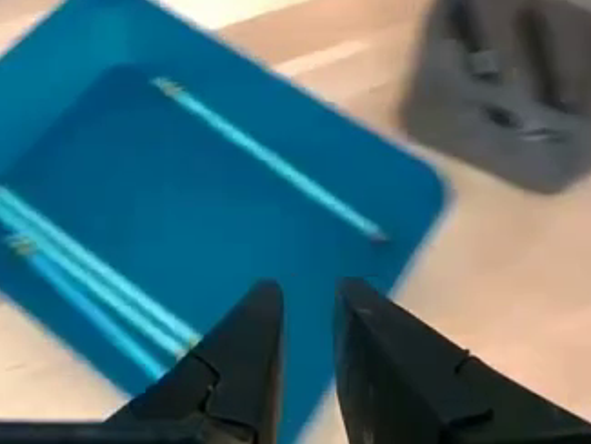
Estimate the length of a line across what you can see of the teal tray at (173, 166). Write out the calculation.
Physical span ≈ 19.1 cm
Endpoints: (63, 341), (244, 55)
Span in pixels = √((244 − 63)² + (341 − 55)²) = 338 px
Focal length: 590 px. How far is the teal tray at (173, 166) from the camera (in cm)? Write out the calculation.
Distance = focal length × physical span / span in pixels = 590 × 19.1 / 338 = 33.3 cm
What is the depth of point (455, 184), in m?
0.388
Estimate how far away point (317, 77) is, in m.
0.422
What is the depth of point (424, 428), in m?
0.060
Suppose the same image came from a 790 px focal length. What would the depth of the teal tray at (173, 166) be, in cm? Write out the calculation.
Distance = focal length × physical span / span in pixels = 790 × 19.1 / 338 = 44.6 cm
